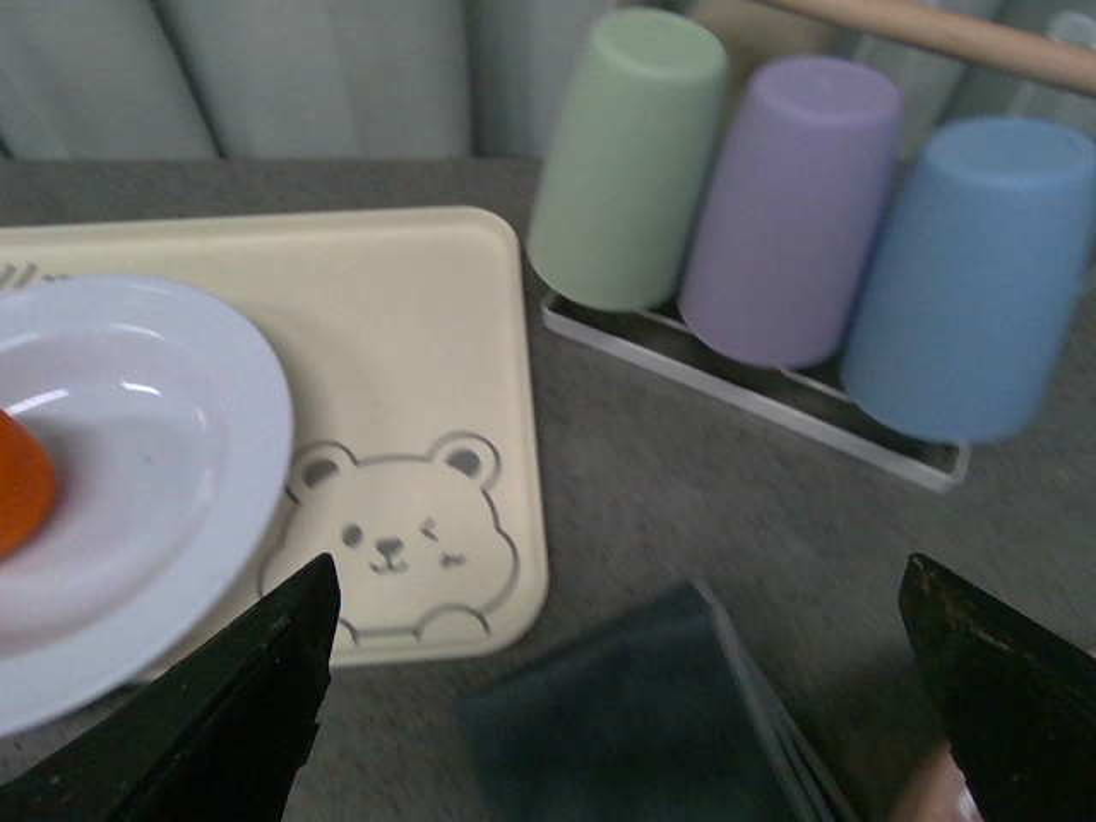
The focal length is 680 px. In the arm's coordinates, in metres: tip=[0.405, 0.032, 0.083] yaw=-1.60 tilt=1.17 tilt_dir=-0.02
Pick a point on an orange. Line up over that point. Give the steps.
Orange: at (28, 487)
Where the gripper would land: (572, 785)
Offset right in the image ≈ -0.232 m
Offset up in the image ≈ 0.105 m
Image right, in the arm's axes = (cos(yaw), sin(yaw)) = (cos(-1.60), sin(-1.60)) = (-0.029, -1.000)
Image up, in the arm's axes = (-sin(yaw), cos(yaw)) = (1.000, -0.029)
Move = offset right × image right + offset up × image up = -0.232 × (-0.029, -1.000) + 0.105 × (1.000, -0.029) = (0.112, 0.229) m
Goal = tip + move = (0.405, 0.032) + (0.112, 0.229) = (0.517, 0.261) m
Distance to move = √(0.112² + 0.229²) = 0.255 m
Lined up already (within 0.02 m)? 0.255 ≥ 0.02, so no
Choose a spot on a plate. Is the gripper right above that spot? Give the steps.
Plate: at (149, 393)
Where the gripper would land: (572, 785)
Offset right in the image ≈ -0.219 m
Offset up in the image ≈ 0.179 m
Image right, in the arm's axes = (cos(yaw), sin(yaw)) = (cos(-1.60), sin(-1.60)) = (-0.029, -1.000)
Image up, in the arm's axes = (-sin(yaw), cos(yaw)) = (1.000, -0.029)
Move = offset right × image right + offset up × image up = -0.219 × (-0.029, -1.000) + 0.179 × (1.000, -0.029) = (0.185, 0.214) m
Goal = tip + move = (0.405, 0.032) + (0.185, 0.214) = (0.590, 0.246) m
Distance to move = √(0.185² + 0.214²) = 0.283 m
Lined up (within 0.02 m)? 0.283 ≥ 0.02, so no
